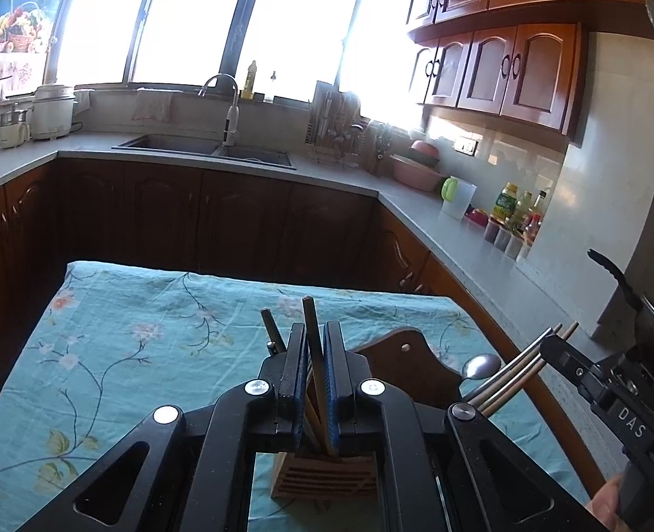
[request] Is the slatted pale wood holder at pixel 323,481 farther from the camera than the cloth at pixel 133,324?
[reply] No
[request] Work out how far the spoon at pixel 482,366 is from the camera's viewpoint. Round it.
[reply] 22cm
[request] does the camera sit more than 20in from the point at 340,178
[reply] Yes
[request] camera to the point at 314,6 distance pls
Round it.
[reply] 129cm
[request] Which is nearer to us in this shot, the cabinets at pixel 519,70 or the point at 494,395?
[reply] The point at 494,395
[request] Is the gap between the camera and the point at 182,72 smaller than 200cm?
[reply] Yes
